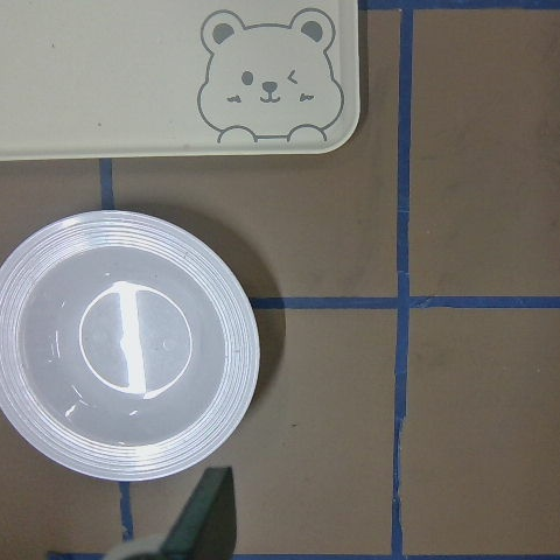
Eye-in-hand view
How far must the arm move sideways so the gripper is aligned with the white round plate located at 121,350? (in centimetres) Format: JSON Positive means right. -> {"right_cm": -21.1}
Depth reading at the white round plate located at 121,350? (in centimetres) Format: JSON -> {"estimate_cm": 45.9}
